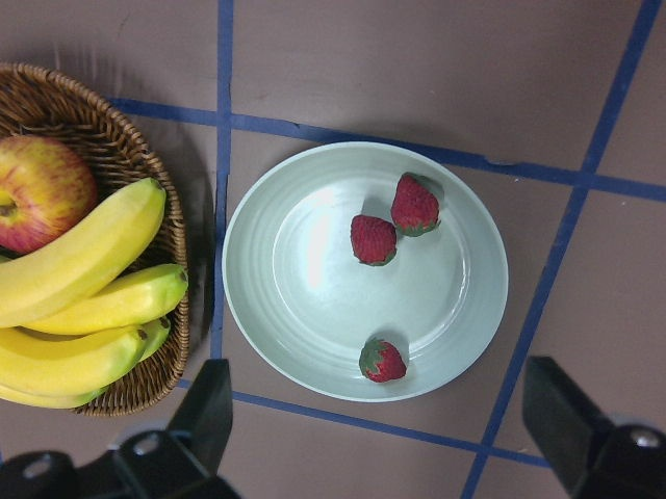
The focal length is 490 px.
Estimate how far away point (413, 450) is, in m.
0.419
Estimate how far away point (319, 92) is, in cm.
31.0
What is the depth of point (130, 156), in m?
0.331
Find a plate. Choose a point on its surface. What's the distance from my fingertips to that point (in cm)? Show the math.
Where the fingertips would meet: at (375, 366), depth ≈ 15.9 cm
Plate: at (306, 304), depth ≈ 36.5 cm
Forward = object depth - fingertip depth = 36.5 - 15.9 = 20.6 cm
Right of the fingertips ≈ -3.7 cm
Down from the fingertips ≈ 0.3 cm
Distance = √(forward² + right² + down²) = √(20.6² + (-3.7)² + 0.3²) = 20.9 cm
